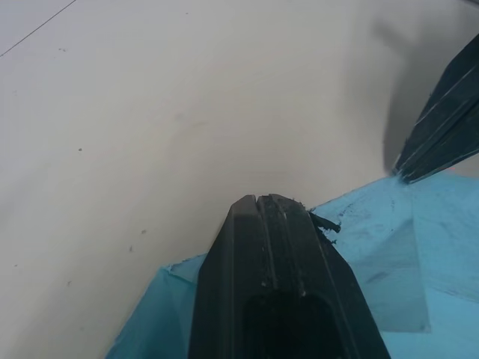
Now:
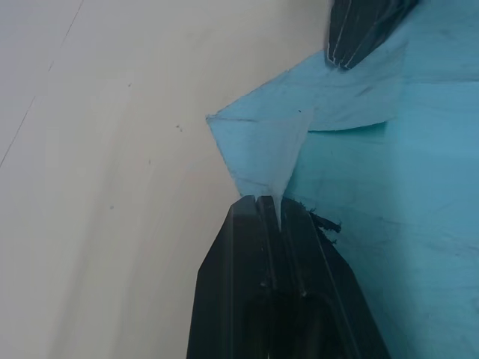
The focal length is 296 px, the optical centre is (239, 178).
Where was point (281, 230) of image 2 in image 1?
on the gripper
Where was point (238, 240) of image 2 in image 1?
on the gripper
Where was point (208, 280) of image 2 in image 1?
on the gripper
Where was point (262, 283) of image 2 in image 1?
on the gripper
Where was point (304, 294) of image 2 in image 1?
on the gripper
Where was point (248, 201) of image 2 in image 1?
on the gripper
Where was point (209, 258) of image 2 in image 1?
on the gripper
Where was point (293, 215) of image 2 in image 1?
on the gripper
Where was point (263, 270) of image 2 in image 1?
on the gripper
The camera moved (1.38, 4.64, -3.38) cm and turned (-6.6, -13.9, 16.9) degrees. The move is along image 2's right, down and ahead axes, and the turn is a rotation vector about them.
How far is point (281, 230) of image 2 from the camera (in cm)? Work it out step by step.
In image 1: it moves with the camera, so can't triangulate
Depth ≈ 7.0 cm
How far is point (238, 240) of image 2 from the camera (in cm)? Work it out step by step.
In image 1: it moves with the camera, so can't triangulate
Depth ≈ 6.6 cm
